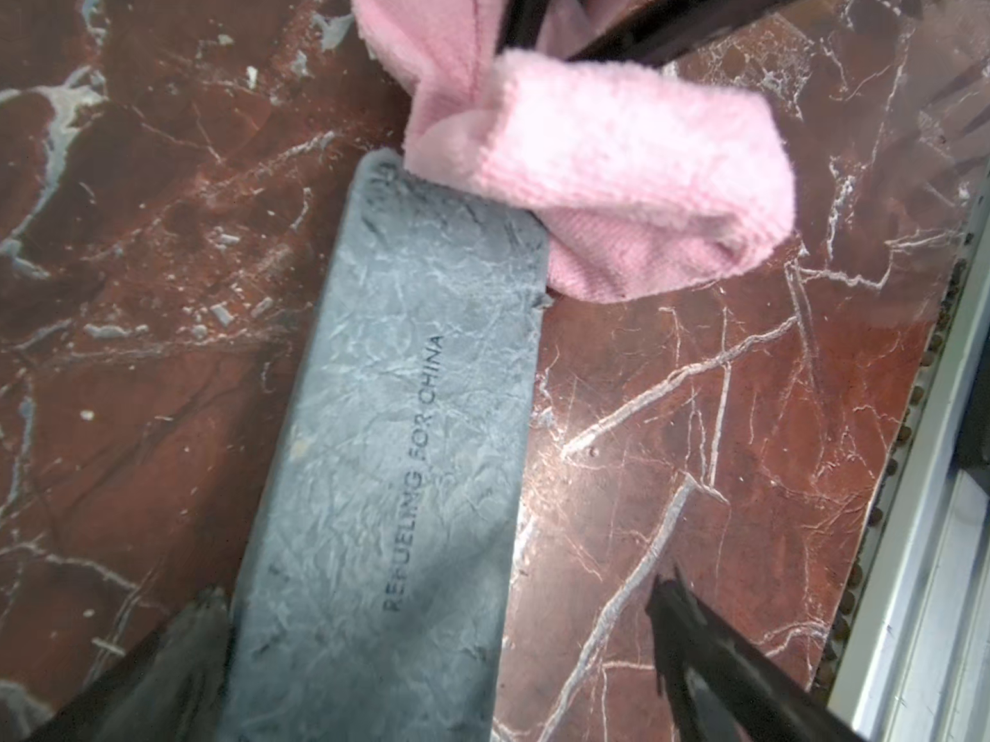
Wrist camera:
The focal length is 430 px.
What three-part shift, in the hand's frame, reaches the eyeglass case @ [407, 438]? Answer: It needs 9 mm to the left, 20 mm up and 28 mm forward.
